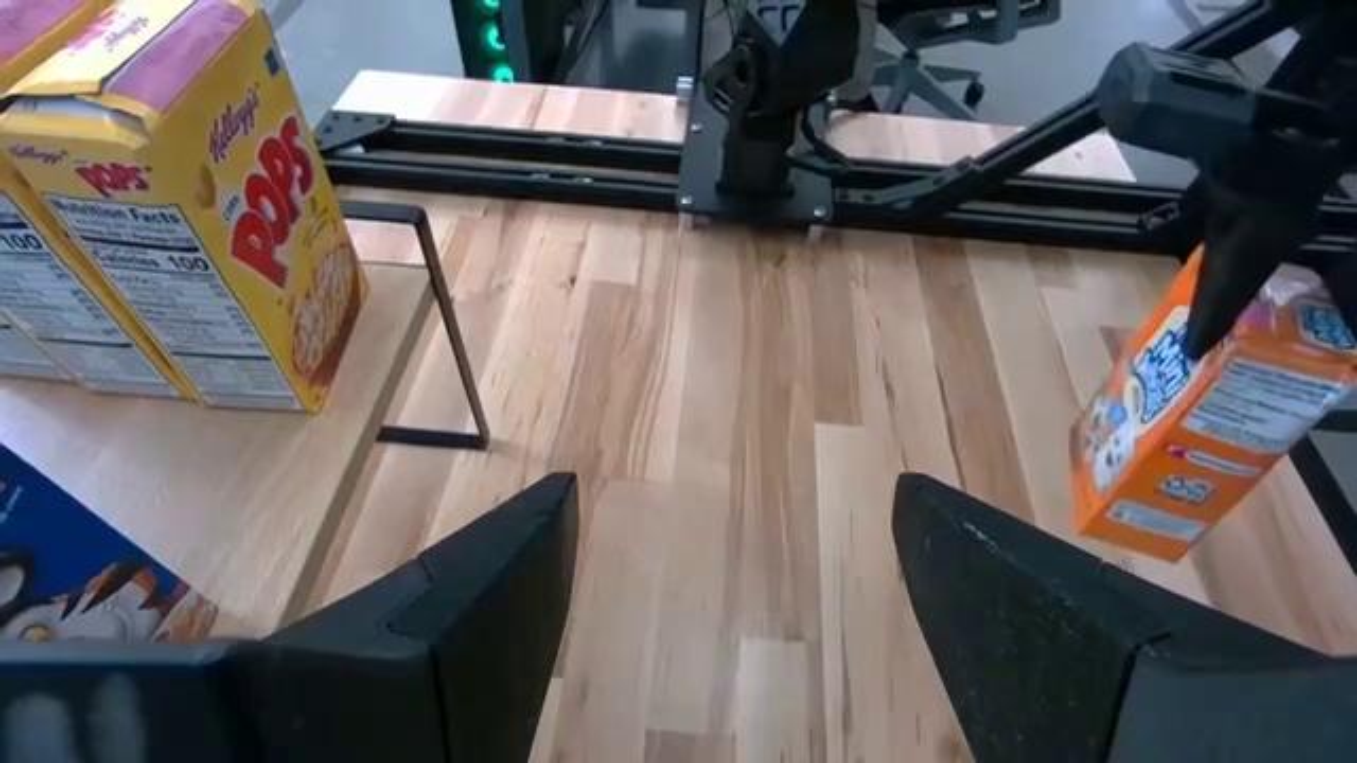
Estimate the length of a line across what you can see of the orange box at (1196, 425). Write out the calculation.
Real span ≈ 13.4 cm
Opposite edges: (1114, 541), (1308, 271)
Span in pixels = √((1308 − 1114)² + (541 − 271)²) = 332 px
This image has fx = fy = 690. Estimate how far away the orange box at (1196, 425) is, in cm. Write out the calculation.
Distance = focal length × real span ÷ span in pixels = 690 × 13.4 ÷ 332 = 27.8 cm
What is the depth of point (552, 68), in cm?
186.4
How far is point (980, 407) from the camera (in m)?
0.464
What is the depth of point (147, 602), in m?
0.184
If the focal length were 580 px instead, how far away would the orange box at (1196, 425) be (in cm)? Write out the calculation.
Distance = focal length × real span ÷ span in pixels = 580 × 13.4 ÷ 332 = 23.4 cm
